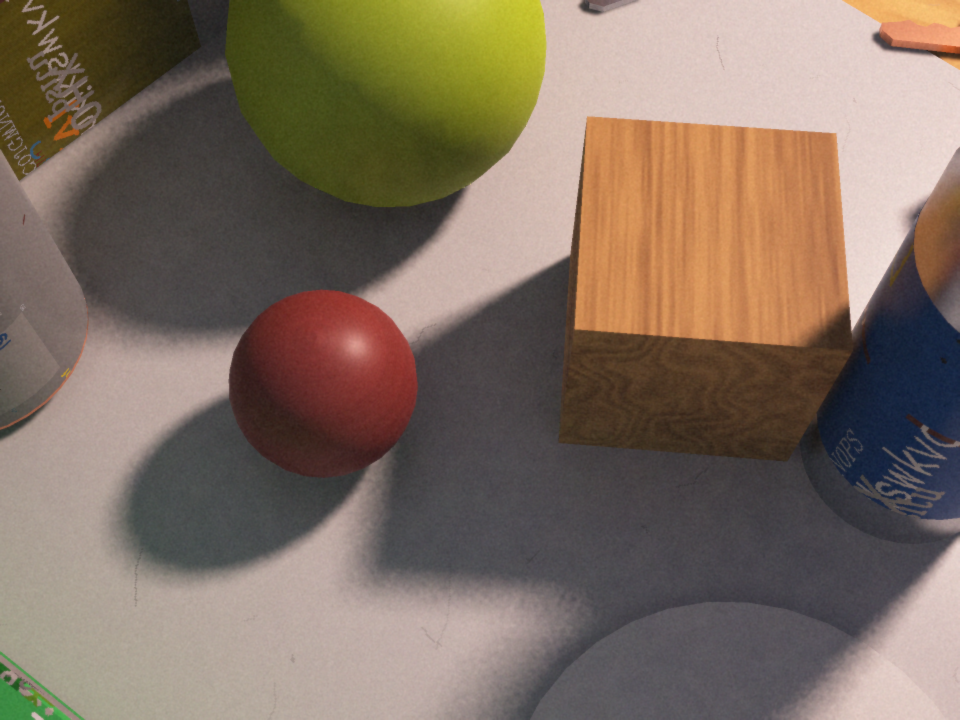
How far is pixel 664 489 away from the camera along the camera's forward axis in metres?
0.251

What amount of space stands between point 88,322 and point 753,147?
0.513 ft

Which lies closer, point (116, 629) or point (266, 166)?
point (116, 629)

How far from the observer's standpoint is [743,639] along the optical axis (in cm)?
23.1

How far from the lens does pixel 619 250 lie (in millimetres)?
220

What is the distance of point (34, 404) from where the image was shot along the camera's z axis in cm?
25.5

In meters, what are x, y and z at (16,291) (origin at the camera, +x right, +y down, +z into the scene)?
(-0.094, -0.014, 0.230)

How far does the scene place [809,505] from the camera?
250 mm

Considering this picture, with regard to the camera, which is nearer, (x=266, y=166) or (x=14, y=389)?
(x=14, y=389)

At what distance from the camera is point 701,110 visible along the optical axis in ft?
0.995

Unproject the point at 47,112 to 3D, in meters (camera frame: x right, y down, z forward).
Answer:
(-0.109, -0.062, 0.285)

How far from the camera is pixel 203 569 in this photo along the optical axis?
24.3 centimetres

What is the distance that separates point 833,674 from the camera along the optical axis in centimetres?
22.8

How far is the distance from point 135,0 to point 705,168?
0.152m

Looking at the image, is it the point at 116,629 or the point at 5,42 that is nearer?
the point at 116,629

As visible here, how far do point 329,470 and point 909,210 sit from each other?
0.162 metres

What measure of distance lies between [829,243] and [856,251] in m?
0.066
